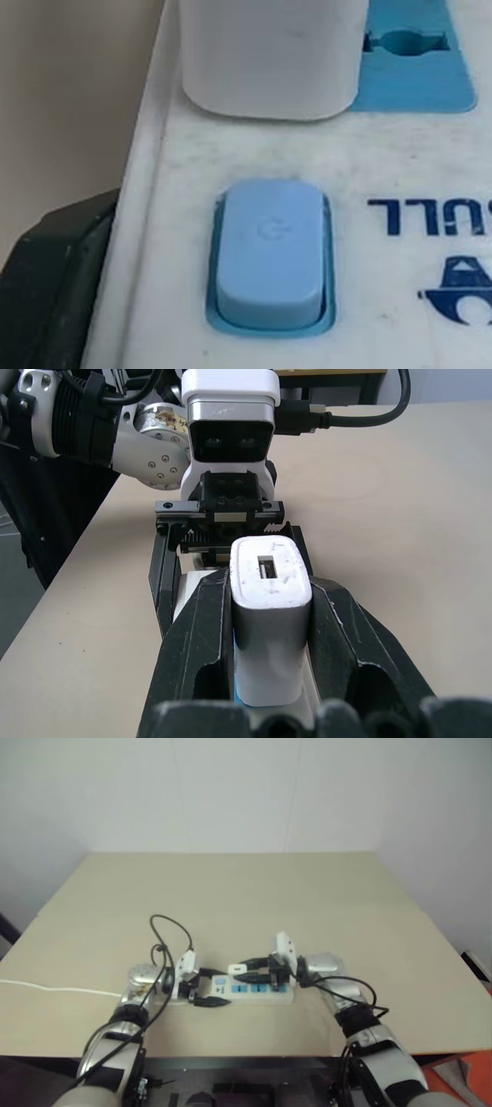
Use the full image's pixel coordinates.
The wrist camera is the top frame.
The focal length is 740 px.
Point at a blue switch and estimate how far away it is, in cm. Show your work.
Position in the image: (275, 257)
Edge pixels: (211, 256), (330, 256)
Span in pixels = 330 − 211 = 119 px
Real span ≈ 1.2 cm
Distance = focal length × real span / span in pixels = 740 × 1.2 / 119 = 7.5 cm
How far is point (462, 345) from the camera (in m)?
0.072
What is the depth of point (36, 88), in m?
0.142
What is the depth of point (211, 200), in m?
0.085
